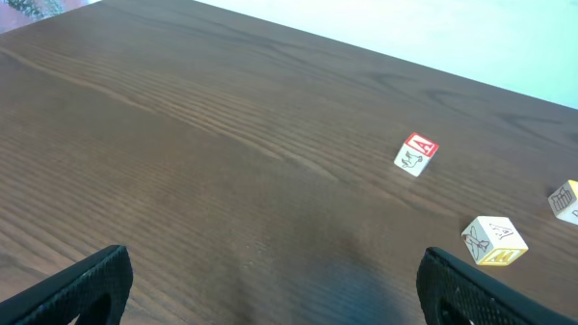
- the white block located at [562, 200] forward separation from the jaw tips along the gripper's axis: 8 in.
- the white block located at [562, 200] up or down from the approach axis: Down.
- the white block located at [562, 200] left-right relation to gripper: Right.
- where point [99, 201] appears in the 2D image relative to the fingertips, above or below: Above.
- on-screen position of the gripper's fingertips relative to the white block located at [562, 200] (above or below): Below.
